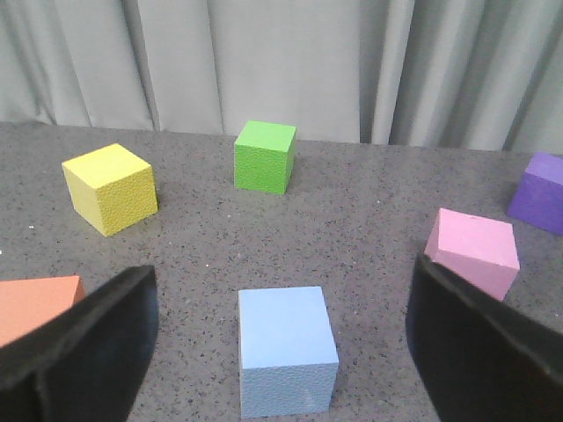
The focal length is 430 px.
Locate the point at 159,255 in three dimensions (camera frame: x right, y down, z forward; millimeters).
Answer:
(-117, 61, 414)

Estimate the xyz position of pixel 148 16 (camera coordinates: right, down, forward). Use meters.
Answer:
(-0.157, -0.205, 0.509)

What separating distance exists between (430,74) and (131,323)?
0.573 metres

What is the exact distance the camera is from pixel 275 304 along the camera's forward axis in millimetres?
299

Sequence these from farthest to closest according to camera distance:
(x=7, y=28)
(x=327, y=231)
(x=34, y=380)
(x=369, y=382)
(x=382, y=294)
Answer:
(x=7, y=28) → (x=327, y=231) → (x=382, y=294) → (x=369, y=382) → (x=34, y=380)

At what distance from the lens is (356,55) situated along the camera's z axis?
0.551 meters

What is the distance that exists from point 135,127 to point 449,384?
1.929ft

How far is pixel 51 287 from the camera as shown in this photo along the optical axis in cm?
29.8

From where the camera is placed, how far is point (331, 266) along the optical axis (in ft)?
1.361

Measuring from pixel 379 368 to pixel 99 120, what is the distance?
487 millimetres

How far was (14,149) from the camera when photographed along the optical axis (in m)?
0.550

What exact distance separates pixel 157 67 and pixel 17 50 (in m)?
0.189

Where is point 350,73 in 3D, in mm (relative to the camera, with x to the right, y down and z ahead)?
(89, -154, 562)

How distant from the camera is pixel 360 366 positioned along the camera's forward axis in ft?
1.086

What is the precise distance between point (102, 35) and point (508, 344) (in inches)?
22.41

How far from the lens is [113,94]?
57.9cm

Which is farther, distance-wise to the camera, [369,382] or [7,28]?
[7,28]

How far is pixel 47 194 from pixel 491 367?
0.500 m

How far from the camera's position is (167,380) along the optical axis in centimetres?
31.4

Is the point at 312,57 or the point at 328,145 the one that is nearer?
the point at 312,57

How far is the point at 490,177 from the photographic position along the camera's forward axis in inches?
22.15

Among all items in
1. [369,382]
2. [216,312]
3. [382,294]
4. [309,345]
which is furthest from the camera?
[382,294]

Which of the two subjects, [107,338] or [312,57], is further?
[312,57]
